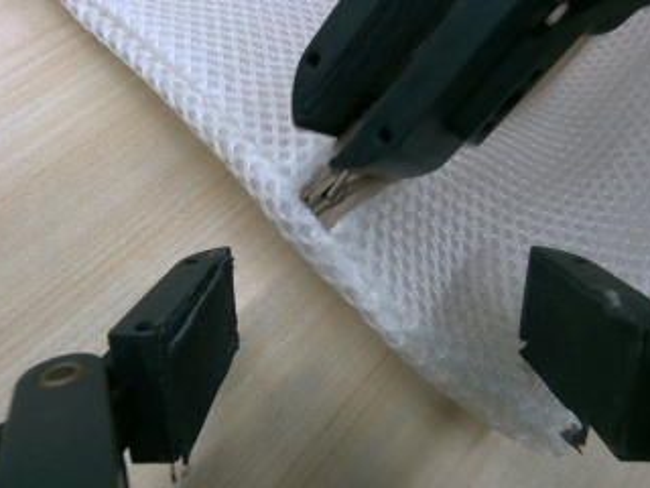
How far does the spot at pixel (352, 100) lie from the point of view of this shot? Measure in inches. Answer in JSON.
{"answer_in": 4}

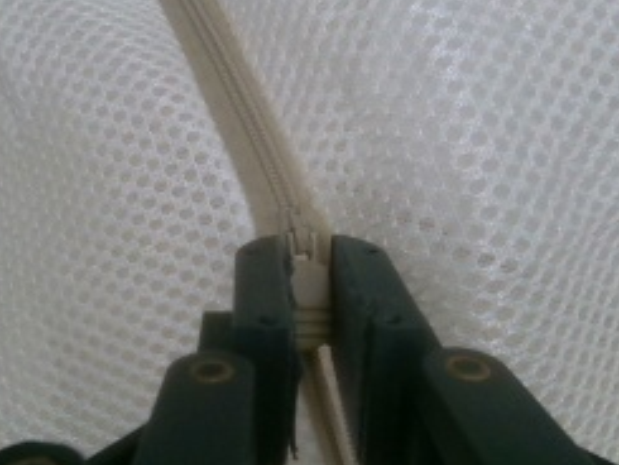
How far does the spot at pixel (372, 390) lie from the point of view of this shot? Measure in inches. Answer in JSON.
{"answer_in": 3}

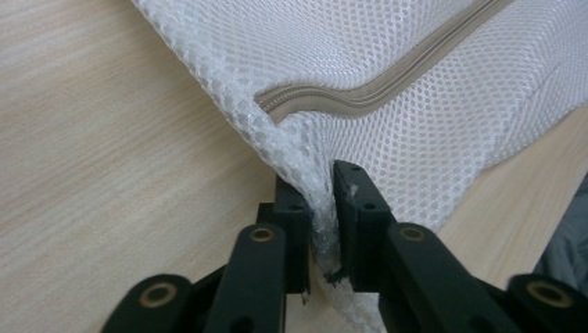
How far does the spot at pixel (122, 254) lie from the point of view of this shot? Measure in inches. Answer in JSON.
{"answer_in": 4}

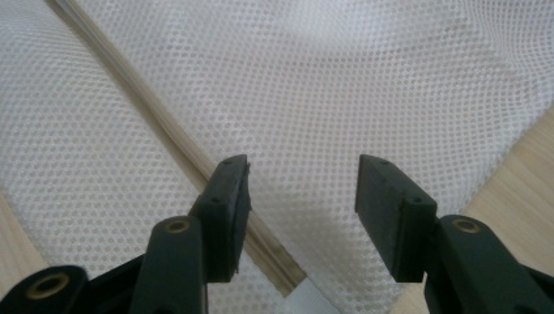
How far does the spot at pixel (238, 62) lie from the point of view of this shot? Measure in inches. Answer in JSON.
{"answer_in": 7}

